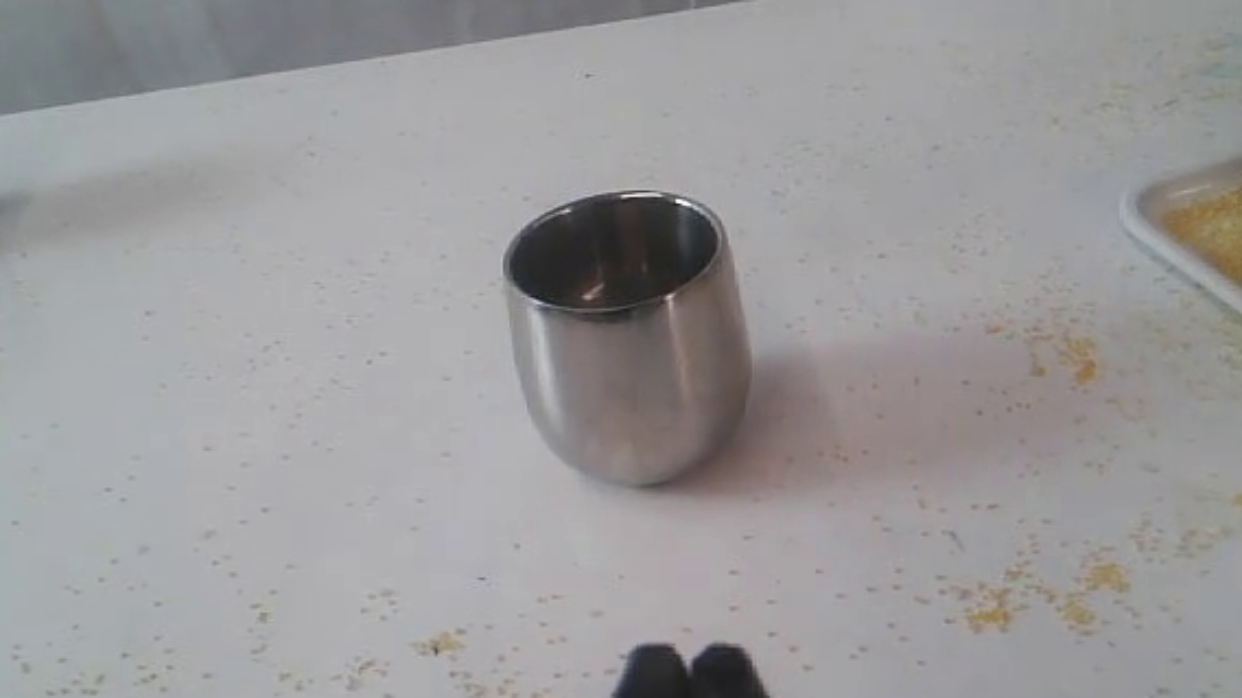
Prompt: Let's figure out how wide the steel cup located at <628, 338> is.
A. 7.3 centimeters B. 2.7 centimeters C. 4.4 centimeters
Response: A

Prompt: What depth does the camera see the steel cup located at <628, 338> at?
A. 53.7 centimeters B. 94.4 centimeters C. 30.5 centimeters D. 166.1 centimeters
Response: C

